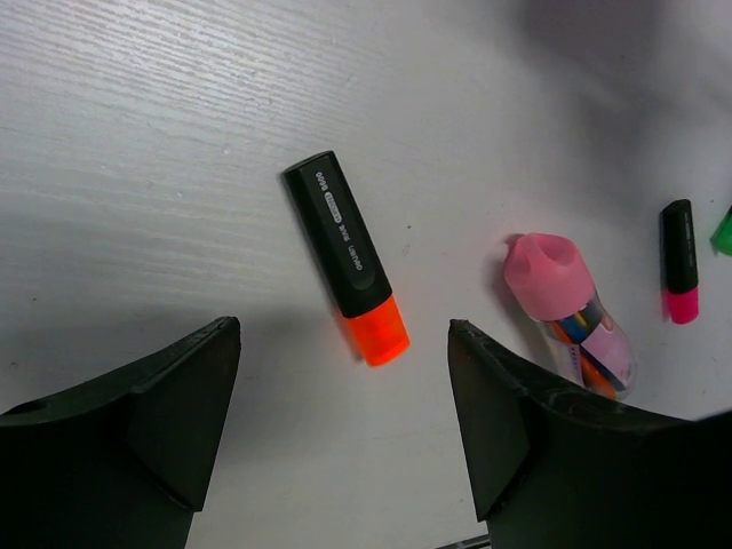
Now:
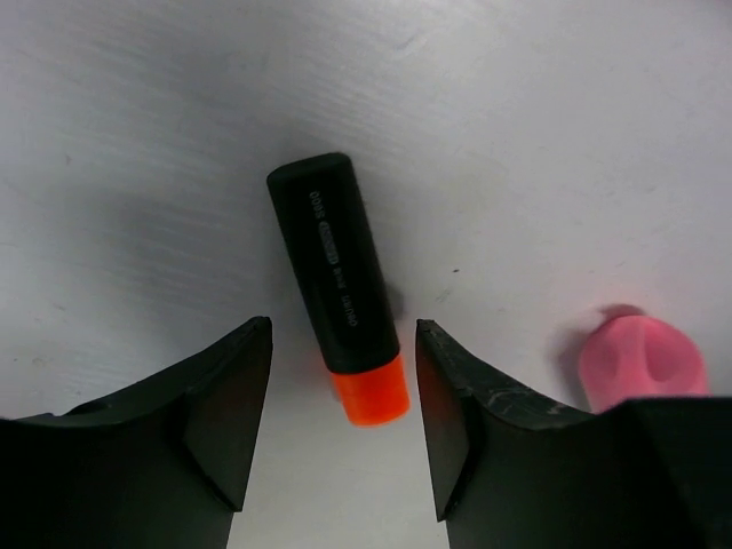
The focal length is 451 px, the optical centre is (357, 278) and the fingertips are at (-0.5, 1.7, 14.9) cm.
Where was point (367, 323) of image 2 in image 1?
[368, 267]
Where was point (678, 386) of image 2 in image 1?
[575, 267]
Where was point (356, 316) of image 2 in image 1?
[360, 262]
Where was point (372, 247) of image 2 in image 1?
[359, 212]
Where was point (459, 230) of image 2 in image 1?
[403, 196]
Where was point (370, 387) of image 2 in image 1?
[378, 324]
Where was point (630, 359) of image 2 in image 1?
[536, 256]
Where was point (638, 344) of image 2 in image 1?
[537, 249]
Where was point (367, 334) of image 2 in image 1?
[369, 277]
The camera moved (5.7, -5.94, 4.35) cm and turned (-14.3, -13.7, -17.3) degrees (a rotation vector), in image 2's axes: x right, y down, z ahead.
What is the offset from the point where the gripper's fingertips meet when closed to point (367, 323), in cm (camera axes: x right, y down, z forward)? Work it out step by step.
In image 1: (368, 267)
Lens distortion: small
Without the rotation = (368, 267) rotated by (14.3, 13.7, 17.3) degrees = (501, 171)
Disparity in y = 171 - 323 = -152 px
Pixels from centre = 171 - 278 = -107 px
Depth = (focal length * move down - pixels from centre * move ahead) / disparity = (451 * (-5.94) - (-107) * 4.35) / (-152) = (-2678.94 - (-465.45)) / (-152) = -2213.49 / (-152) = 14.6 cm
Right of the camera = (x - centre x) * depth / focal length = (367 - 357) * 14.6 / 451 = 0.3 cm
Down from the camera = (y - centre y) * depth / focal length = (323 - 278) * 14.6 / 451 = 1.5 cm
From the fingertips = (right, down, depth) - fingertips = (0.3, 1.5, 14.6) - (-0.5, 1.7, 14.9) = (0.8, -0.2, -0.3) cm
Between the fingers? yes
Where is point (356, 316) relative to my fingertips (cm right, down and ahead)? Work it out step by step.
In image 1: (360, 262)
Lens distortion: small
Without the rotation = (360, 262) rotated by (14.3, 13.7, 17.3) degrees = (494, 164)
Disparity in y = 164 - 316 = -152 px
Pixels from centre = 164 - 278 = -114 px
Depth = (focal length * move down - pixels from centre * move ahead) / disparity = (451 * (-5.94) - (-114) * 4.35) / (-152) = (-2678.94 - (-495.9)) / (-152) = -2183.04 / (-152) = 14.4 cm
Right of the camera = (x - centre x) * depth / focal length = (356 - 357) * 14.4 / 451 = 0.0 cm
Down from the camera = (y - centre y) * depth / focal length = (316 - 278) * 14.4 / 451 = 1.2 cm
From the fingertips = (right, down, depth) - fingertips = (0.0, 1.2, 14.4) - (-0.5, 1.7, 14.9) = (0.5, -0.5, -0.5) cm
Between the fingers? yes
